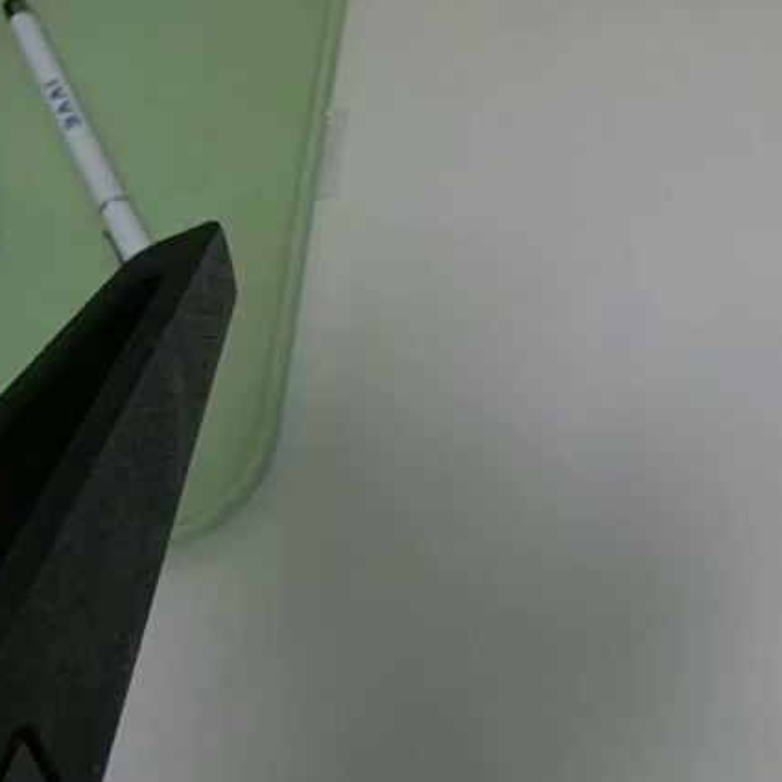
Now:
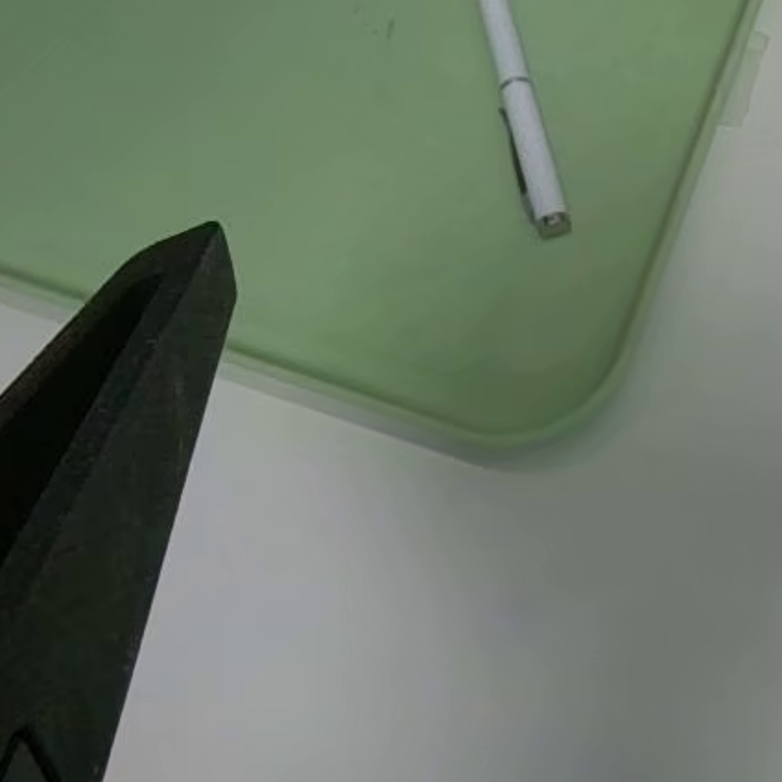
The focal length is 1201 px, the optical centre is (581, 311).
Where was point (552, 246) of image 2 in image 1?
hidden
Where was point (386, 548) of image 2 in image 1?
hidden
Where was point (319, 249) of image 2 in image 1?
out of view
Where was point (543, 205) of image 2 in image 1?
hidden
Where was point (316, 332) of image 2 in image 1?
out of view
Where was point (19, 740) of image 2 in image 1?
on the gripper
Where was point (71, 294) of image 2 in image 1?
out of view
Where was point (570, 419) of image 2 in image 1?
[227, 504]
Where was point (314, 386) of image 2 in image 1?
out of view
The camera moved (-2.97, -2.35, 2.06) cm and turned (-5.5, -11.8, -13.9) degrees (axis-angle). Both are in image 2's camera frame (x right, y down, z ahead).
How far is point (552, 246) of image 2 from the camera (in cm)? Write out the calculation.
Same point in image 1: hidden, so can't triangulate
Depth ≈ 32.9 cm
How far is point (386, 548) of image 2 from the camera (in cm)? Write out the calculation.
Same point in image 1: hidden, so can't triangulate
Depth ≈ 31.0 cm
